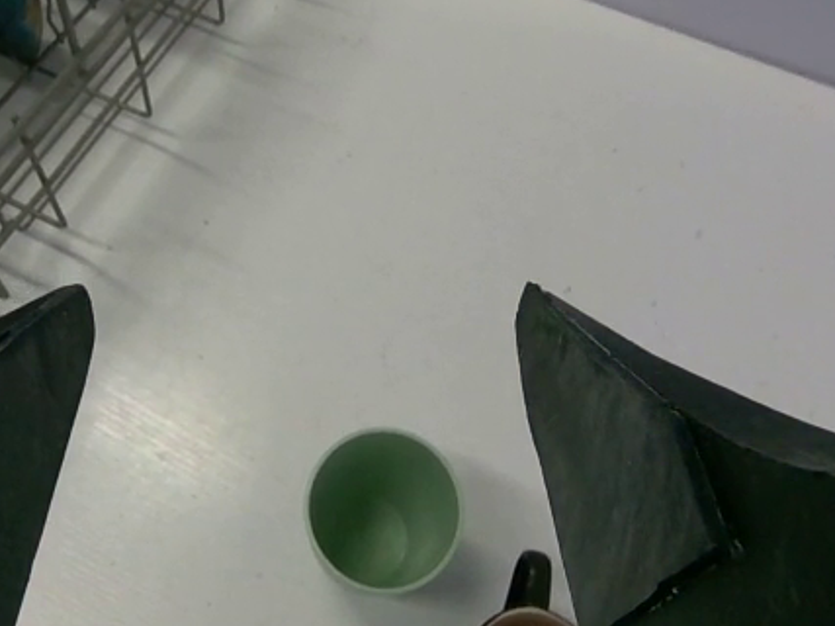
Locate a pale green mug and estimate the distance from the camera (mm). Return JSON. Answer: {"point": [386, 511], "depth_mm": 467}
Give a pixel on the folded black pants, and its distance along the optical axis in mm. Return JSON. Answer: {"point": null, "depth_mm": null}
